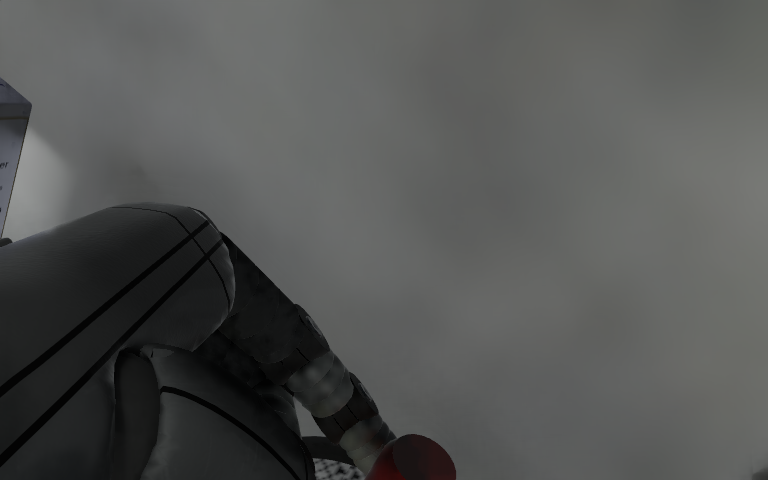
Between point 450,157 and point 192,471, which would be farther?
point 450,157

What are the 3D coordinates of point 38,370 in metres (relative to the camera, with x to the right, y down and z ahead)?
(-0.032, 0.012, 0.062)

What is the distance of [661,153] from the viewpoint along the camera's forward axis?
7.27 inches

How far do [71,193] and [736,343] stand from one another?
280 mm

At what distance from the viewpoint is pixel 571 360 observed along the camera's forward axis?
0.687ft

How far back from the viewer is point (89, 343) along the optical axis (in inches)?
2.73

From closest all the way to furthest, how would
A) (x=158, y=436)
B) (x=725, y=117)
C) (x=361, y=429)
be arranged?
(x=158, y=436) < (x=361, y=429) < (x=725, y=117)

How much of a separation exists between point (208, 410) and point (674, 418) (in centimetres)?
16.5

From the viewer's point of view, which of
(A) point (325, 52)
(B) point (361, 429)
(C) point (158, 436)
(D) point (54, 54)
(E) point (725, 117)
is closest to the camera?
(C) point (158, 436)

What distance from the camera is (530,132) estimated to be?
0.201 meters

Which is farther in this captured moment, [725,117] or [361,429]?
[725,117]

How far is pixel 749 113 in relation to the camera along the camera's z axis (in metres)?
0.173

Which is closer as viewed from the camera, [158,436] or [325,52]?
[158,436]

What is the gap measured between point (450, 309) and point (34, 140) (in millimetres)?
221

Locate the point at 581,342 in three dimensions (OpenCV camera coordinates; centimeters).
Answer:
(6.2, 3.2, 20.7)

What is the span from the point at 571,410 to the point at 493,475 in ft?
0.131

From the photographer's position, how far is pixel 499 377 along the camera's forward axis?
223 millimetres

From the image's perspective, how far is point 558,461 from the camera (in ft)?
0.717

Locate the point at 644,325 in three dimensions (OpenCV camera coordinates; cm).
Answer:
(7.7, 2.5, 19.6)

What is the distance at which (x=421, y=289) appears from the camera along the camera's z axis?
0.230 metres

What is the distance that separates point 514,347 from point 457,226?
0.044m

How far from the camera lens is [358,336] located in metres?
0.247

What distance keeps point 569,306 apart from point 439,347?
4.9 cm
